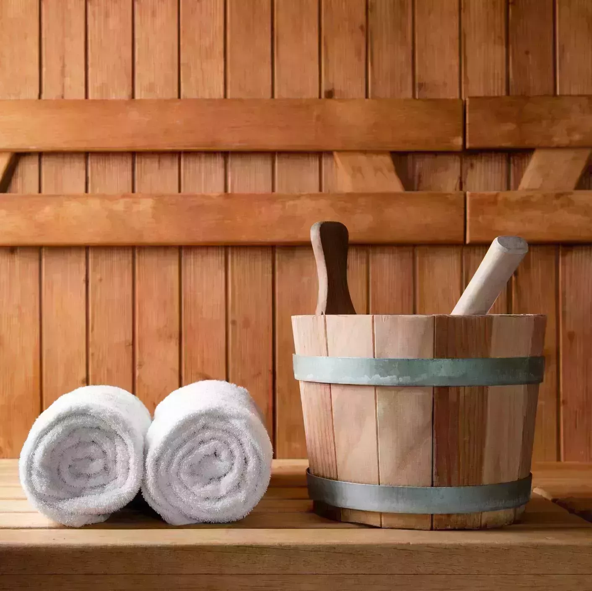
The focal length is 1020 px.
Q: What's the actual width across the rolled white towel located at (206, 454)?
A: approximately 13.1 centimeters
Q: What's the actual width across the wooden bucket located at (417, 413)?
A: approximately 26.4 centimeters
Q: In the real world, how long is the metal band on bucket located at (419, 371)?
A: approximately 25.1 centimeters
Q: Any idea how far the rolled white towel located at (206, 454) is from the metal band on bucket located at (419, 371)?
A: approximately 23.8 centimeters
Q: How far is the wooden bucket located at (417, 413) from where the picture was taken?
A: approximately 102.4 centimeters
